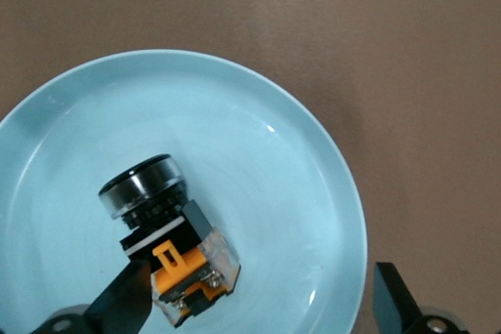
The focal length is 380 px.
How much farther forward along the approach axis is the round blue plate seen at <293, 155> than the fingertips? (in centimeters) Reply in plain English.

The approach depth from the fingertips to the round blue plate seen at <293, 155> is about 2.6 cm.

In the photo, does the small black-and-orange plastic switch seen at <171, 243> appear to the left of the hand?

Yes.

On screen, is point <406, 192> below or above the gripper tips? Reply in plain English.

In the frame, point <406, 192> is above the gripper tips.

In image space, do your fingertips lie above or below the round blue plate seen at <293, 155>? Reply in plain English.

The fingertips appear below the round blue plate seen at <293, 155> in the image.

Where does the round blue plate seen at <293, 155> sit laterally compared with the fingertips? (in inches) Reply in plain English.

To line the gripper up with the round blue plate seen at <293, 155>, it needs to move 0.5 in to the right.

